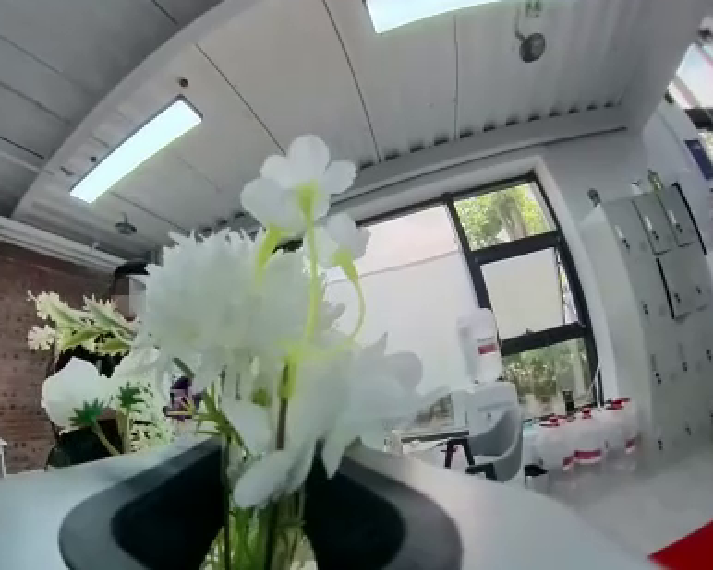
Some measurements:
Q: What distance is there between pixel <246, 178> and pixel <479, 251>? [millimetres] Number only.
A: 2256
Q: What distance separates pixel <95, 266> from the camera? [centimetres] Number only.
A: 220.5
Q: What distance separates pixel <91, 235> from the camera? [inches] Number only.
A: 87.1
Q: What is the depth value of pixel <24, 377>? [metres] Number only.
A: 1.263
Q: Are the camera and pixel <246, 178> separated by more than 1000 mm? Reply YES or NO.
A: YES
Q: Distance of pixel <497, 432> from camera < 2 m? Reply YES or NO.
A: YES
